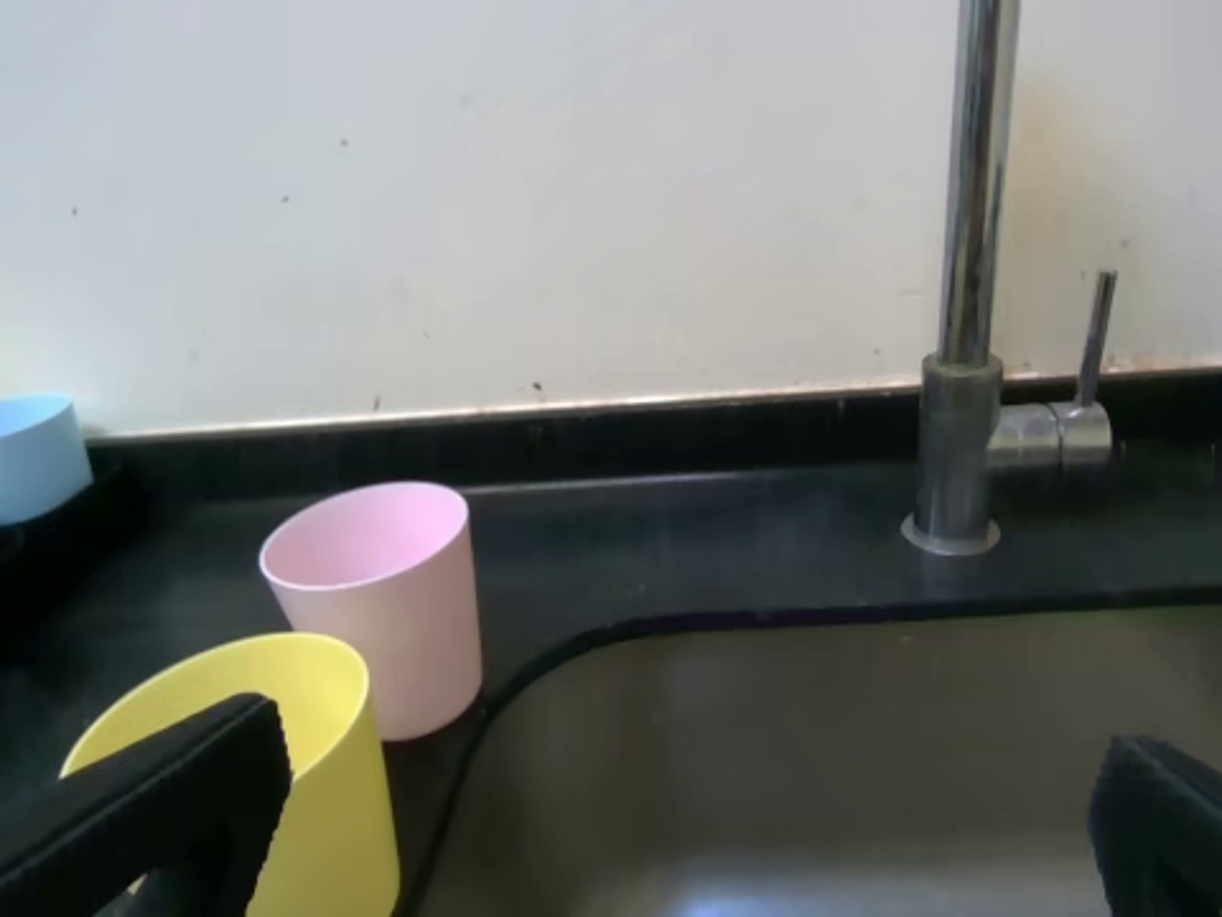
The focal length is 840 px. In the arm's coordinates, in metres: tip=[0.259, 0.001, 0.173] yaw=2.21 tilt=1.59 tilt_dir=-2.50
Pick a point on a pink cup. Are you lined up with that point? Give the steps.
Pink cup: pixel (378, 607)
Where the gripper would land, going straight down: below the image
Error right in the image ≈ -0.124 m
Error up in the image ≈ 0.165 m
Image right, in the arm's axes = (cos(yaw), sin(yaw)) = (cos(2.21), sin(2.21)) = (-0.597, 0.803)
Image up, in the arm's axes = (-sin(yaw), cos(yaw)) = (-0.803, -0.597)
Move = error right × image right + error up × image up = -0.124 × (-0.597, 0.803) + 0.165 × (-0.803, -0.597) = (-0.058, -0.198) m
New position = tip + move = (0.259, 0.001) + (-0.058, -0.198) = (0.201, -0.197) m
Length of the move = √((-0.058)² + (-0.198)²) = 0.206 m
Lined up (within 0.02 m)? 0.206 ≥ 0.02, so no
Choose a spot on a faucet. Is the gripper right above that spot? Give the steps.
Faucet: pixel (983, 436)
Where the gripper would land, going straight down: below the image
Error right in the image ≈ 0.119 m
Error up in the image ≈ 0.281 m
Image right, in the arm's axes = (cos(yaw), sin(yaw)) = (cos(2.21), sin(2.21)) = (-0.597, 0.803)
Image up, in the arm's axes = (-sin(yaw), cos(yaw)) = (-0.803, -0.597)
Move = error right × image right + error up × image up = 0.119 × (-0.597, 0.803) + 0.281 × (-0.803, -0.597) = (-0.297, -0.072) m
New position = tip + move = (0.259, 0.001) + (-0.297, -0.072) = (-0.038, -0.071) m
Length of the move = √((-0.297)² + (-0.072)²) = 0.306 m
Lined up (within 0.02 m)? 0.306 ≥ 0.02, so no
